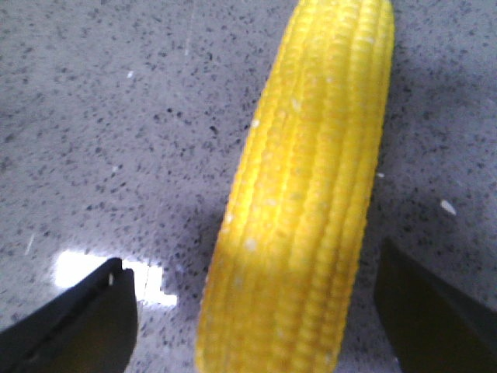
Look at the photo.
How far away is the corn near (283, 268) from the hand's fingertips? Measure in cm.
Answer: ~1.2 centimeters
